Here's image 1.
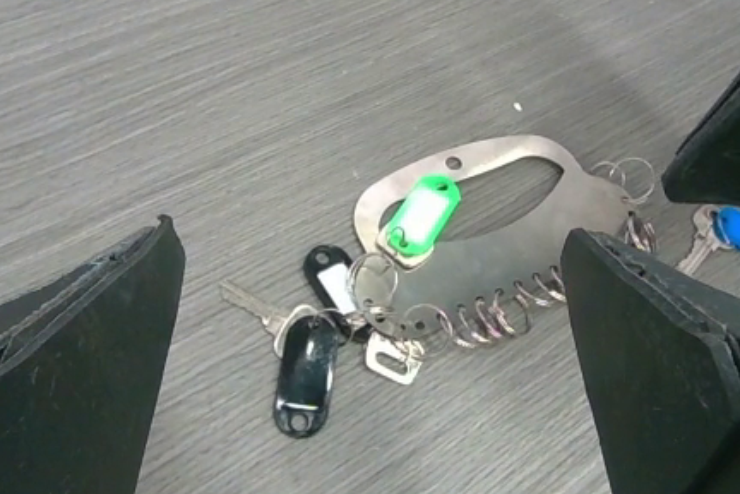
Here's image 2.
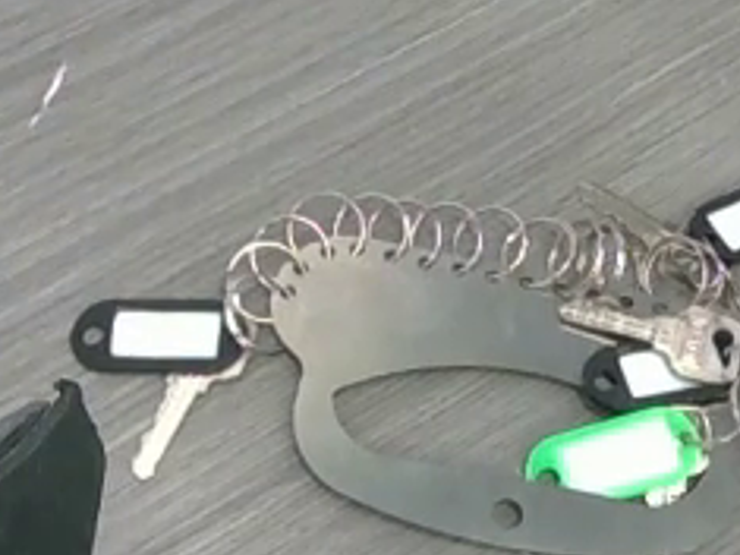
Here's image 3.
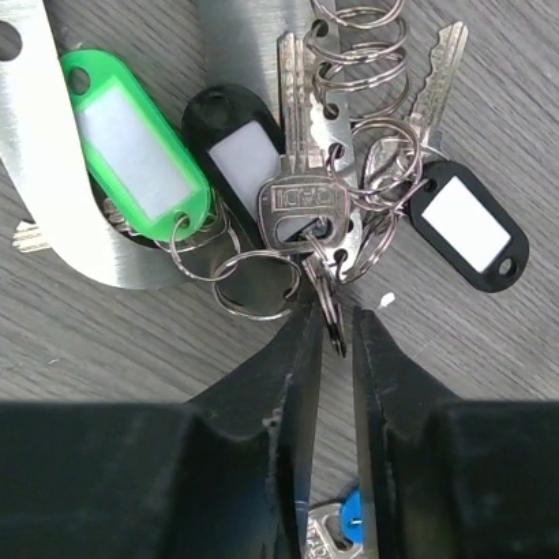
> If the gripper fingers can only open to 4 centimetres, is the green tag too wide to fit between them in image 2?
No
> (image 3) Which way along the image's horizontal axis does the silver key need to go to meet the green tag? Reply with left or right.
left
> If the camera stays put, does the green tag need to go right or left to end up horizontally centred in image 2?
left
